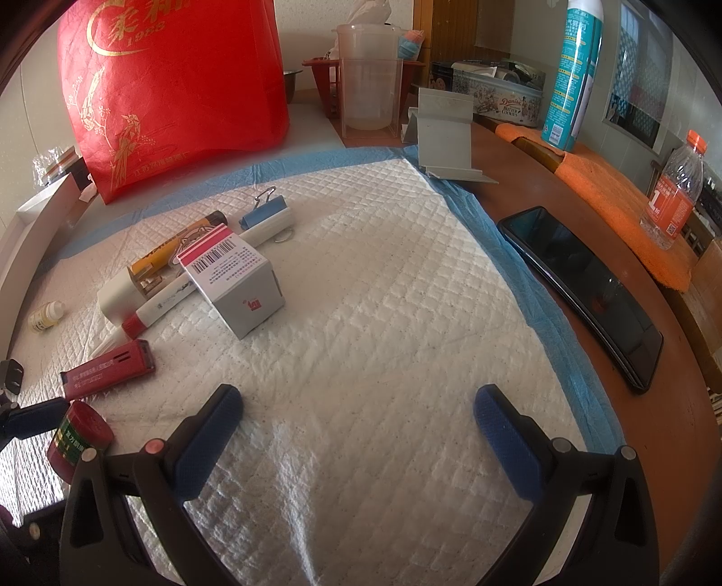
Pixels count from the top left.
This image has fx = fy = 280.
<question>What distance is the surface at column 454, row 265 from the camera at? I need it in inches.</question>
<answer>about 6.2in</answer>
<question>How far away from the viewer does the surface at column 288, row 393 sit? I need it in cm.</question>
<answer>about 11.2cm</answer>
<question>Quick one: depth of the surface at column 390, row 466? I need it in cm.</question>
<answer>about 9.4cm</answer>
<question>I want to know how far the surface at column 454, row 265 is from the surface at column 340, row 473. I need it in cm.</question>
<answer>about 12.6cm</answer>
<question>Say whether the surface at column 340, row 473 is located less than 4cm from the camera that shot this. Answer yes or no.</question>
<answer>no</answer>
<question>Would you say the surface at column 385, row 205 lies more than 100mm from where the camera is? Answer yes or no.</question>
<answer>yes</answer>
